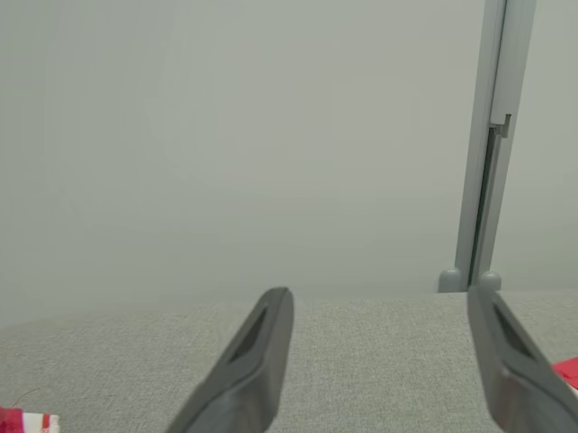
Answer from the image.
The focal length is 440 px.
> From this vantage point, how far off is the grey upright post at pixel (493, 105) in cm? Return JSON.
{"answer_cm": 64.0}
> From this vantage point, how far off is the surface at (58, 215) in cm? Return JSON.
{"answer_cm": 76.5}
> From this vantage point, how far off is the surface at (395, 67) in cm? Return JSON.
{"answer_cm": 64.3}
